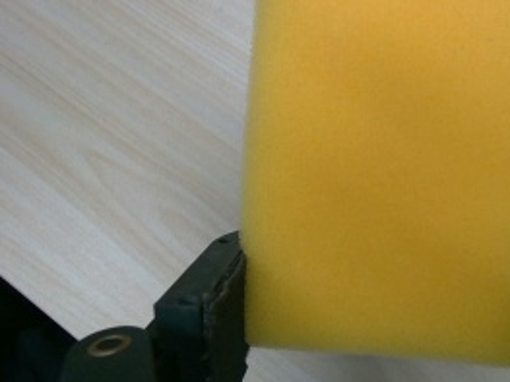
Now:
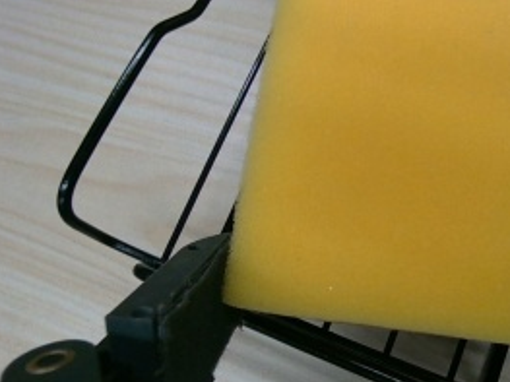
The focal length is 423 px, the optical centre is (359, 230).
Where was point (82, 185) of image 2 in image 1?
out of view
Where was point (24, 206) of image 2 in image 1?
out of view
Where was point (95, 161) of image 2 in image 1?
out of view
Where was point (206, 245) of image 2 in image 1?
on the gripper
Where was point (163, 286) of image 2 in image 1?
on the gripper
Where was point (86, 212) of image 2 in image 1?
out of view
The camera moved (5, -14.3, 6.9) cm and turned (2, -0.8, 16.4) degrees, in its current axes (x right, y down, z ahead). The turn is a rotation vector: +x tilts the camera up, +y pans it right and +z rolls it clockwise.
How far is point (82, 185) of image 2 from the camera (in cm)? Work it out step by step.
Same point in image 1: out of view, so can't triangulate
Depth ≈ 17.1 cm
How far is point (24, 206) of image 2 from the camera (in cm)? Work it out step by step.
Same point in image 1: out of view, so can't triangulate
Depth ≈ 17.1 cm
